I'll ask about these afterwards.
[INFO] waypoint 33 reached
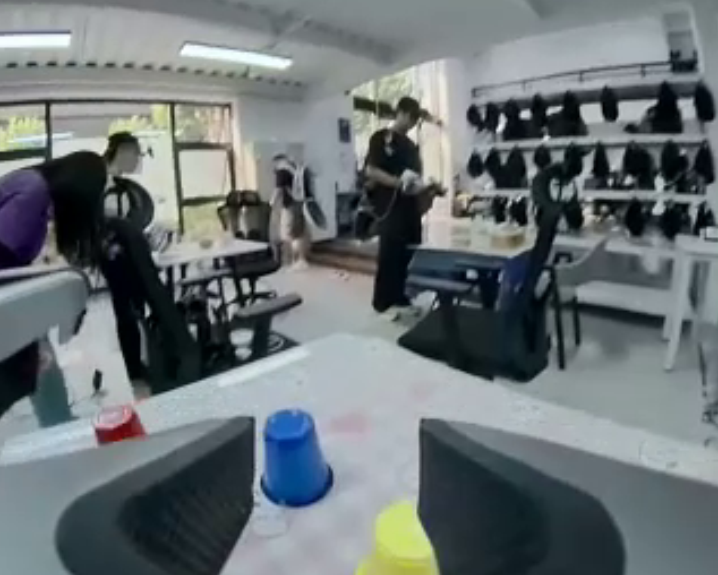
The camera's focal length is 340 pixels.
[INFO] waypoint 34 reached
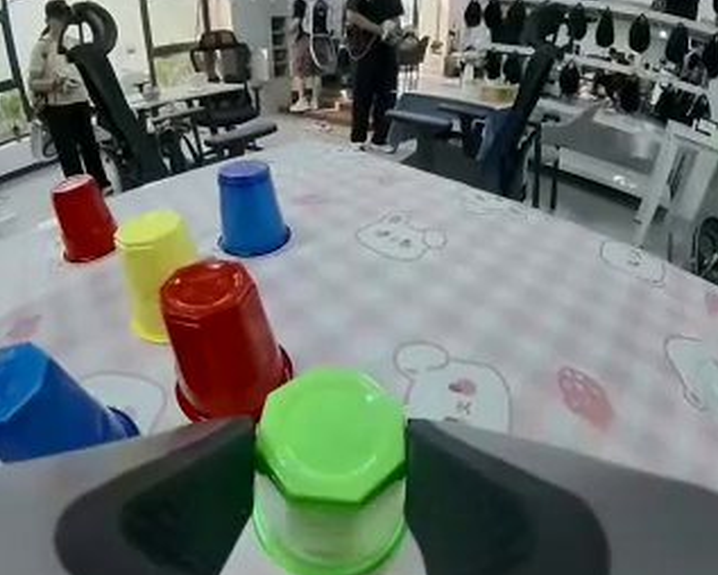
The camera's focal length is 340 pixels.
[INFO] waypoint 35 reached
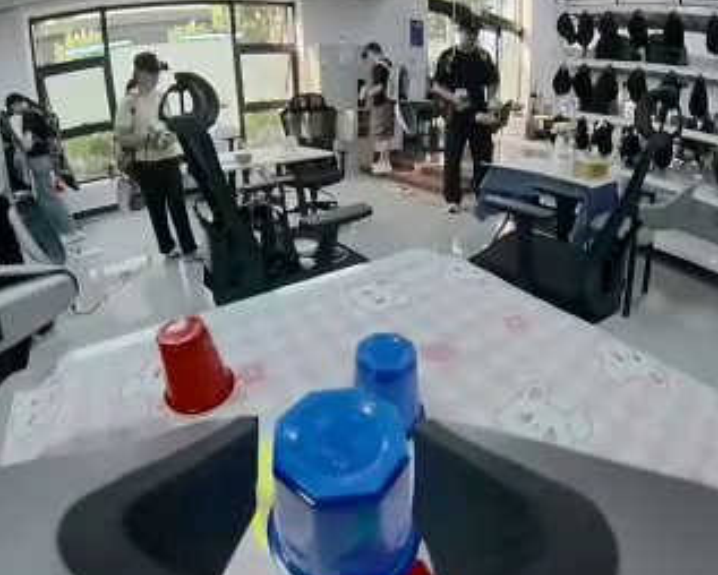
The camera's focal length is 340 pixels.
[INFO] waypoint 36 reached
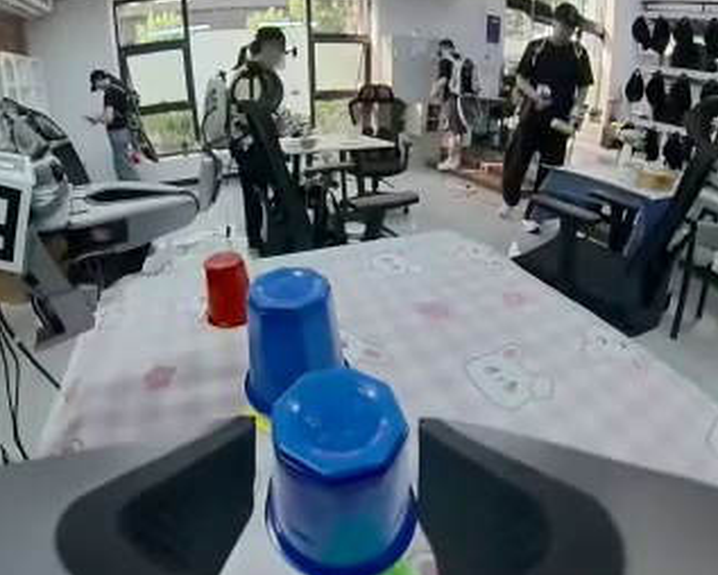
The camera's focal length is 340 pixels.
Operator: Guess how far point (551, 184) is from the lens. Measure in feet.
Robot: Around 6.3 ft
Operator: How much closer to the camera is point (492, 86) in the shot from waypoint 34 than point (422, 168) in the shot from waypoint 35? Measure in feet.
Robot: 8.3 ft
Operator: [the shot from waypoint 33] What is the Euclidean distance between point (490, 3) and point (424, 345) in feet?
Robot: Around 10.7 ft
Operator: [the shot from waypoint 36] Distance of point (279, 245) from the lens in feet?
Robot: Around 4.1 ft
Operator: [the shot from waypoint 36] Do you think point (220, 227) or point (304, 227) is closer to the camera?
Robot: Point (304, 227)
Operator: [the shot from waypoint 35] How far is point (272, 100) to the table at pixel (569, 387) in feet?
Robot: Around 16.6 ft
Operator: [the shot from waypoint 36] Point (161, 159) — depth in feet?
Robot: Around 12.6 ft
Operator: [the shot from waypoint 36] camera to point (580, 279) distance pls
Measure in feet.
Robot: Around 3.8 ft
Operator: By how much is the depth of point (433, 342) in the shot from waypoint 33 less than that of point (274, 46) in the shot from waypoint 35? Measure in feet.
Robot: 8.5 ft
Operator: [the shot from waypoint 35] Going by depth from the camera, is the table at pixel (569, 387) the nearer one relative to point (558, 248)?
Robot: Yes
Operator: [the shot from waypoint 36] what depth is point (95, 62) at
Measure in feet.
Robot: Around 9.8 ft
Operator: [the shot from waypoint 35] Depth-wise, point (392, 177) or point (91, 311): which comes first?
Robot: Point (91, 311)
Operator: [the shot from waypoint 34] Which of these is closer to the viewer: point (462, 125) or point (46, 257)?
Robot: Point (46, 257)
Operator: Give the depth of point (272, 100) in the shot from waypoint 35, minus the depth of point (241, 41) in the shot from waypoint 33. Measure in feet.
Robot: 3.8 ft
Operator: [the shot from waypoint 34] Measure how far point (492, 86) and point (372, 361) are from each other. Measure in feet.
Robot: Around 7.4 ft
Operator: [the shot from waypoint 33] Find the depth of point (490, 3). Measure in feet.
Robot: Around 8.3 ft
